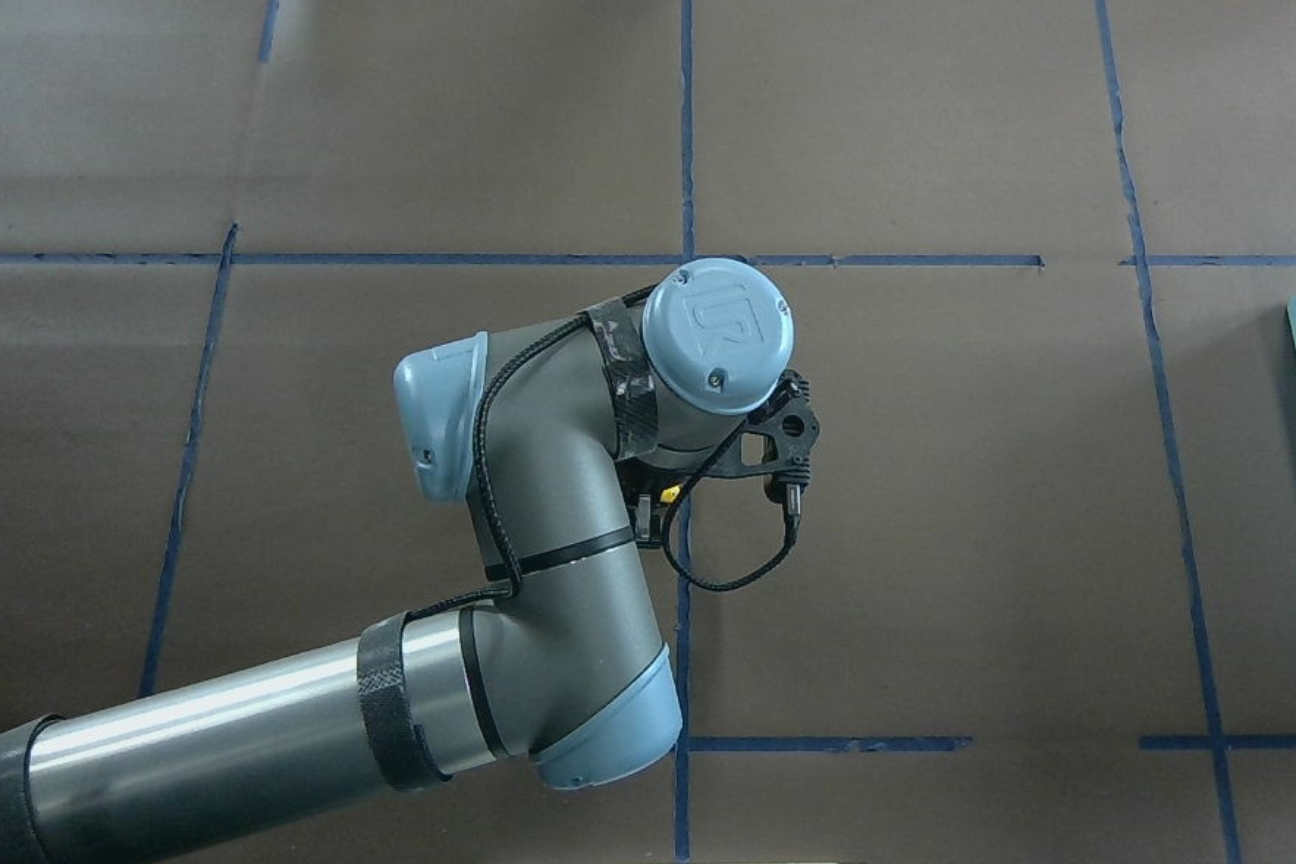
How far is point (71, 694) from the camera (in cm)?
76.2
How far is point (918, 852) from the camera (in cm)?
73.4
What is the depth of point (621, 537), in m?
0.50
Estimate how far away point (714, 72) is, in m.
0.97
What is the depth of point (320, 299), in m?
0.89
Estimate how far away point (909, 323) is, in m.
0.88
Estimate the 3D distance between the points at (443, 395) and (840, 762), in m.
0.45
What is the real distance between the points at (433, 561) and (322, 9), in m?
0.55
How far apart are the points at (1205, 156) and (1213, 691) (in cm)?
47.5
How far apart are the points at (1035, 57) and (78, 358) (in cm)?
89.5
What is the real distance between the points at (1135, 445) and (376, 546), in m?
0.62
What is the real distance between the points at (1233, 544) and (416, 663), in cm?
64.9
